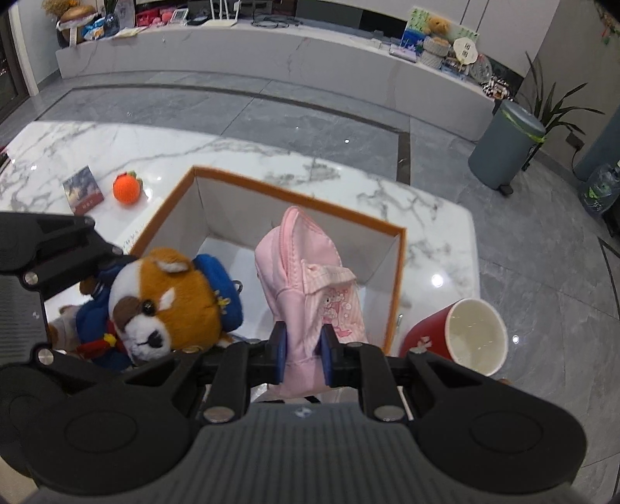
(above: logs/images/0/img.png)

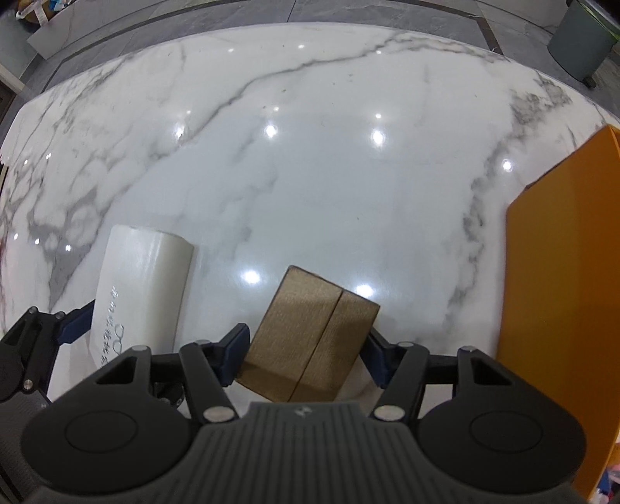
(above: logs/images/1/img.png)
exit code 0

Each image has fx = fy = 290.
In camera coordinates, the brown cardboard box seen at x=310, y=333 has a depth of 116 millimeters.
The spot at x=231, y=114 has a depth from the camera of 210 millimeters.
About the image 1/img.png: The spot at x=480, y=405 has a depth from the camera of 55 millimeters.
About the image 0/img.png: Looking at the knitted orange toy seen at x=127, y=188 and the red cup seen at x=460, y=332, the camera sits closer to the red cup.
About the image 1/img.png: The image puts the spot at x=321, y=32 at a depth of 221 millimeters.
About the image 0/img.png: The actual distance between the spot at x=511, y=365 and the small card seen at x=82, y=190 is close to 1146 millimeters.
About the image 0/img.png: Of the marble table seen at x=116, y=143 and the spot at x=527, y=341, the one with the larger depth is the spot at x=527, y=341.
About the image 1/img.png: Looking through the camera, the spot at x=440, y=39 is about 207 millimeters away.
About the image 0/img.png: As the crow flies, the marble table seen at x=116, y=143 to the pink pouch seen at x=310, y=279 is 523 millimeters.
